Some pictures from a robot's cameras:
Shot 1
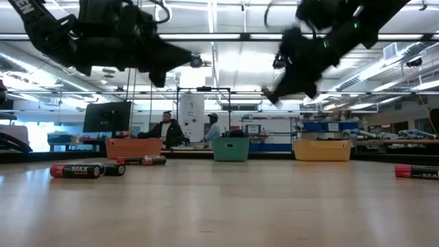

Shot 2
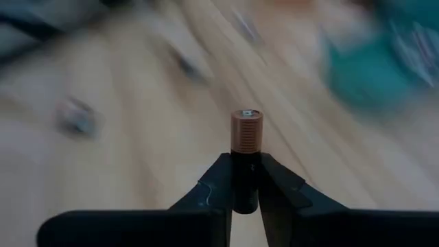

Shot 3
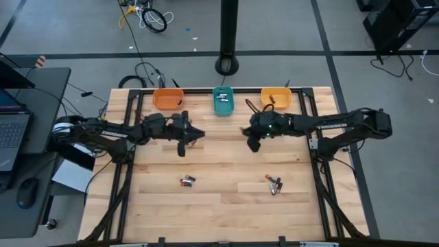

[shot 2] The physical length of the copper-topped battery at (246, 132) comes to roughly 2 cm.
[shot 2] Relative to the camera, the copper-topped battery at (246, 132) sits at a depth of 9 cm.
